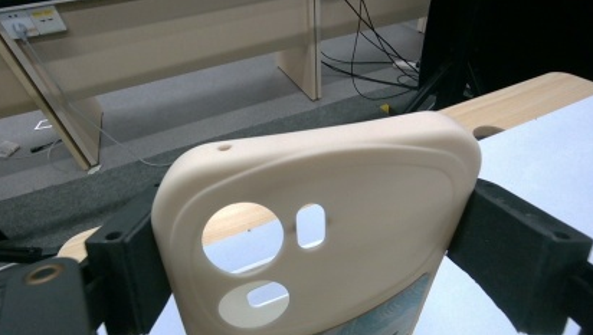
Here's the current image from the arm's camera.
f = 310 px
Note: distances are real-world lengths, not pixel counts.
- Kindly provide the distance between the spot at (324, 174) and the spot at (416, 148). Reply in plain English.
- Around 0.022 m, point to point.
- What's the distance from my viewpoint to the spot at (110, 36)? Reply in plain English.
- Depth: 1.184 m.
- How far is the spot at (324, 174) from me, looking through this camera? Reply in plain English.
- It's about 0.069 m away.
- Give me the direct distance from the spot at (167, 202) to the spot at (110, 36). Reply in plain English.
- Just about 1.409 m.
- The spot at (61, 143) is how far from the camera? Reply in plain English.
- 1.614 m or so.
- How far does the spot at (68, 99) lie from the point of view of this shot? Reply in plain English.
- 1.254 m from the camera.
